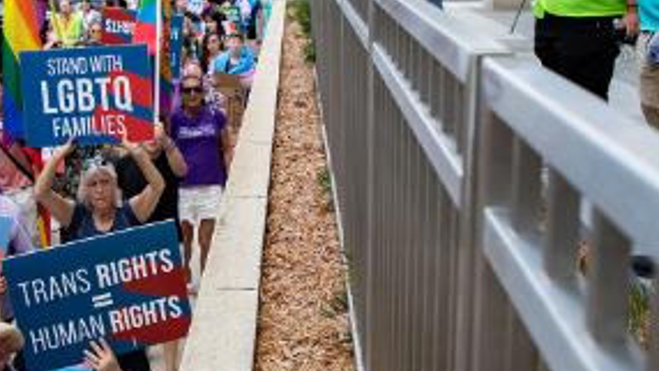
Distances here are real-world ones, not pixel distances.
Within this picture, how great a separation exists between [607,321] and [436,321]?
45.9 inches

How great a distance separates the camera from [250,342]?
19.0 feet

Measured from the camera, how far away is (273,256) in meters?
7.64

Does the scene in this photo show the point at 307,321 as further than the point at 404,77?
Yes

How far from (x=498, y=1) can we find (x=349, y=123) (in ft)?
47.1

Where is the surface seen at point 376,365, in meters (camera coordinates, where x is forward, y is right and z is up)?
(3.72, 0.14, -0.53)

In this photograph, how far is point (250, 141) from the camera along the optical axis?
1155cm

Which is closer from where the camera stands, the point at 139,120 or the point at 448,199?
the point at 448,199

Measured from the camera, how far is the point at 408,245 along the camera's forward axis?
9.04 ft

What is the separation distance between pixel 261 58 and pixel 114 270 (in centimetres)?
1319

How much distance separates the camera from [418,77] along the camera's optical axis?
8.62ft

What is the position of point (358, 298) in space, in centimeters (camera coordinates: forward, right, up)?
(499, 11, -45)

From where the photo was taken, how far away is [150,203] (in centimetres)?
771

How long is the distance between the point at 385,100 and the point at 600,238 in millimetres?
2466

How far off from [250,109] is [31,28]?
4702 mm

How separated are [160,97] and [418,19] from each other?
6.82 meters

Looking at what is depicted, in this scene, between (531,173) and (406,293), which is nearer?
(531,173)

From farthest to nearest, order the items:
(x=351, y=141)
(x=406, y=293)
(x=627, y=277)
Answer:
(x=351, y=141) → (x=406, y=293) → (x=627, y=277)

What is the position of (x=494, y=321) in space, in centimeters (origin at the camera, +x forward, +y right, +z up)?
(157, 20, -17)

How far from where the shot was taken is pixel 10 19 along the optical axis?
867cm

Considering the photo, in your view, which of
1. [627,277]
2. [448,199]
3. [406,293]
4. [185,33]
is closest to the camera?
[627,277]

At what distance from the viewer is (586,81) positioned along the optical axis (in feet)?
18.1

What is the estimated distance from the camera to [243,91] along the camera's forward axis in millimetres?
14574
